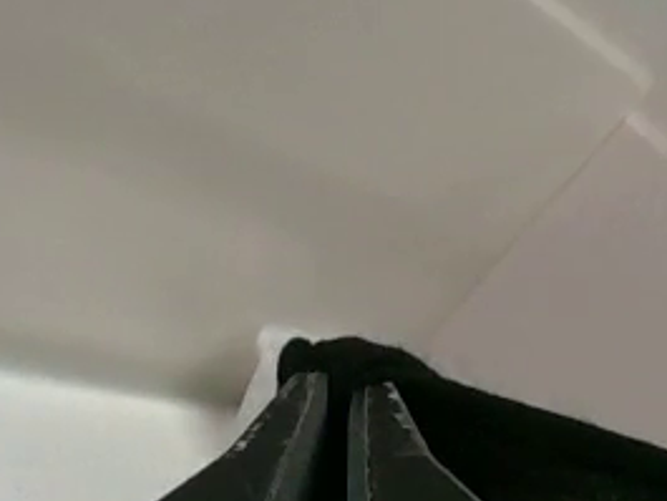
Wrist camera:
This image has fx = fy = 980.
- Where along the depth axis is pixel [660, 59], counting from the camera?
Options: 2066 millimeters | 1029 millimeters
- 1029 millimeters
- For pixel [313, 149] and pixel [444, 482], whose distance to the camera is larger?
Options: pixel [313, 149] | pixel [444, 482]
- pixel [313, 149]
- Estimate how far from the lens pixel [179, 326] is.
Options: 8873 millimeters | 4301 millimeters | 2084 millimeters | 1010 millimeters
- 1010 millimeters
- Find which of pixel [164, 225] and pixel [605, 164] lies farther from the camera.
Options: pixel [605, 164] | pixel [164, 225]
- pixel [605, 164]
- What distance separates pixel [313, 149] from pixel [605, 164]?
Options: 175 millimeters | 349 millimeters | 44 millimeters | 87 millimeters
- 349 millimeters
